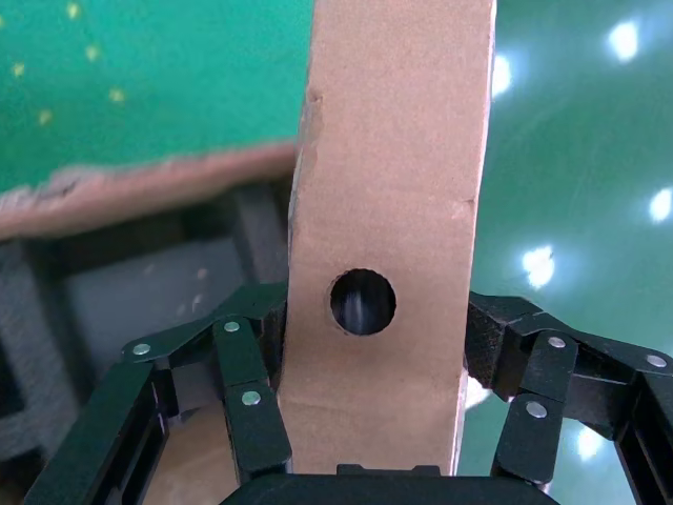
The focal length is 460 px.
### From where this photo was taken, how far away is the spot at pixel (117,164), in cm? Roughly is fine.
51 cm

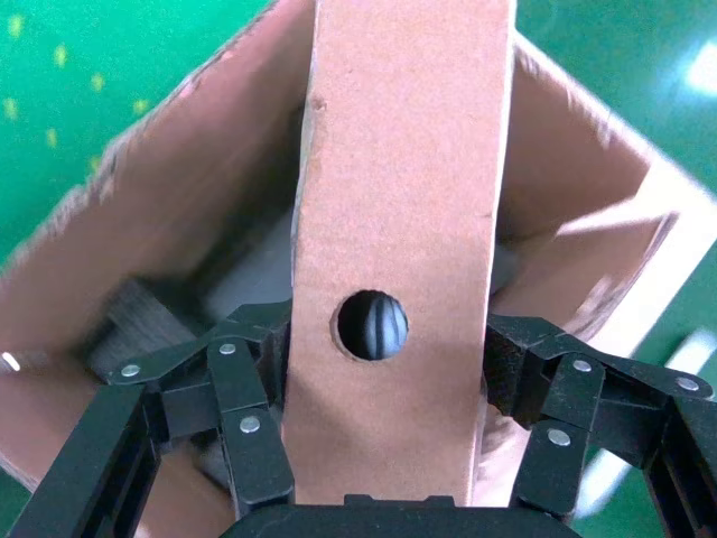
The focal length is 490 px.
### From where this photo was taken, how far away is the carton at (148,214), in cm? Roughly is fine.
38 cm

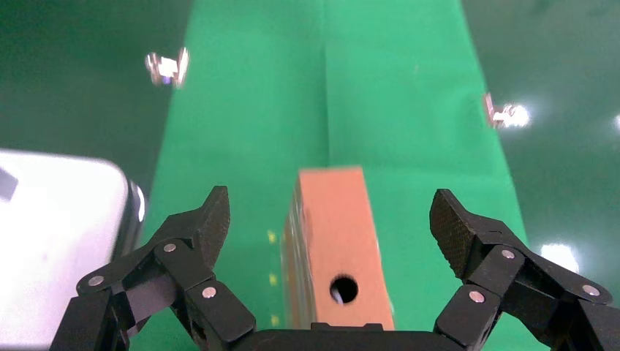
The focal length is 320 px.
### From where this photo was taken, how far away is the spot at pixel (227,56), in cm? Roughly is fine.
56 cm

